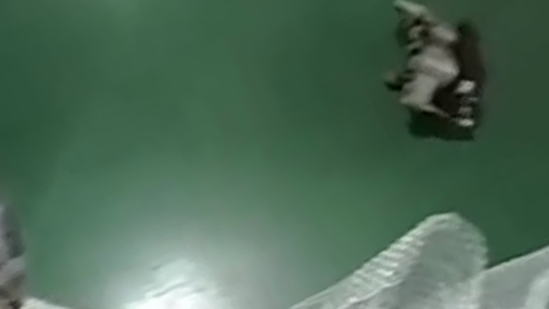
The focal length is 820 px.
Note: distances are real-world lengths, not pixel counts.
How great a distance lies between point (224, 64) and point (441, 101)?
21.1cm

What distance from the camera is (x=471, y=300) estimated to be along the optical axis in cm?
50.3

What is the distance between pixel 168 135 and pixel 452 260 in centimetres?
33.3

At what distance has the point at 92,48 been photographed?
75.6 centimetres

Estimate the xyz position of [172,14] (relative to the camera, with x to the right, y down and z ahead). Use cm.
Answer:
(-9.7, -13.3, 77.1)

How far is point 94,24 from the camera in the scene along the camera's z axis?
0.760 metres

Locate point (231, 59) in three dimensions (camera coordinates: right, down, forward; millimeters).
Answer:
(-41, -90, 772)

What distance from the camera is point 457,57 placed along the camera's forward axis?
2.190 feet

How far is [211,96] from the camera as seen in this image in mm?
772

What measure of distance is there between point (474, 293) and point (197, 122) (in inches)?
13.68

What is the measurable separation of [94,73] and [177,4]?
0.103m

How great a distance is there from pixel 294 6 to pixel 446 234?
335 millimetres

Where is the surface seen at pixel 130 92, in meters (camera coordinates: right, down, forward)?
(-0.136, -0.059, 0.761)

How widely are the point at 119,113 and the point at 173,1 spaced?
0.391 feet

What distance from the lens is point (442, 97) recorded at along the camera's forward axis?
672mm

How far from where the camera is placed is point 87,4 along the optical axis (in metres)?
0.763

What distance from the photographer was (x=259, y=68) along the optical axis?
77.3 cm

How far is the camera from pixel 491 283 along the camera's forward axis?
19.62 inches
